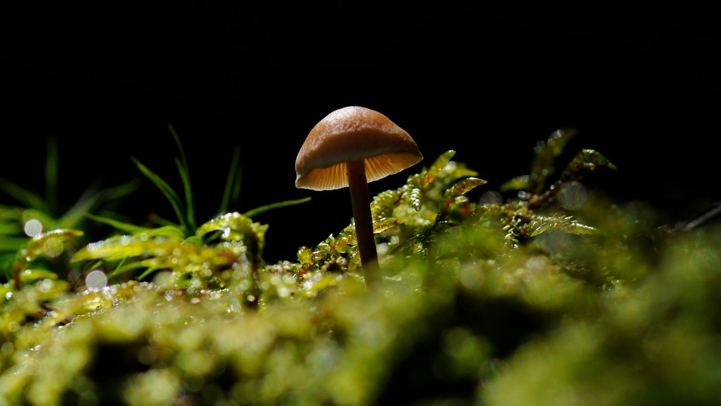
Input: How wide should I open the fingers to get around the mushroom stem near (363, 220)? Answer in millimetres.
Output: 2
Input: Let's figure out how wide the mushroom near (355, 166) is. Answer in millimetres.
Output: 16
